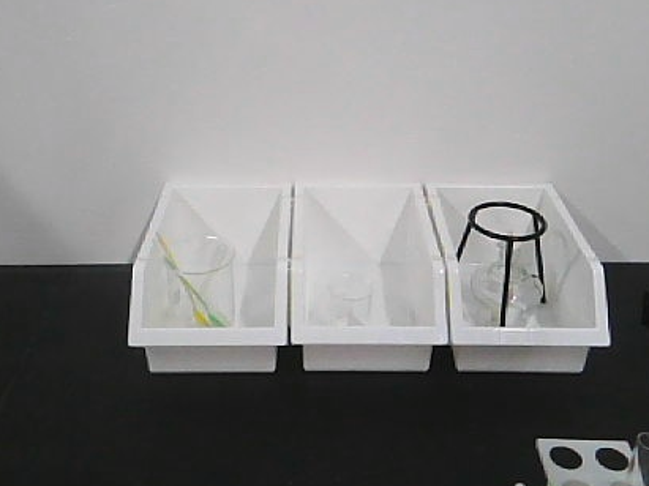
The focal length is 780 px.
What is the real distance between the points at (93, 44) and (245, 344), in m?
0.378
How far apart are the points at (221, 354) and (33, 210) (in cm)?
34.1
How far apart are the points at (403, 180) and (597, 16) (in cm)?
28.8
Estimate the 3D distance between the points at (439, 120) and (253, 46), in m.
0.233
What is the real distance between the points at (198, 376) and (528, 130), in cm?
46.8
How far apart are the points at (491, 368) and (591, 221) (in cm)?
28.2
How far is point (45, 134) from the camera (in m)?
0.916
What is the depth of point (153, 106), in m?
0.899
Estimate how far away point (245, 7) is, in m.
0.857
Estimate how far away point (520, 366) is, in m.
0.796
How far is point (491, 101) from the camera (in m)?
0.897
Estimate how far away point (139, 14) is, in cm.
85.7
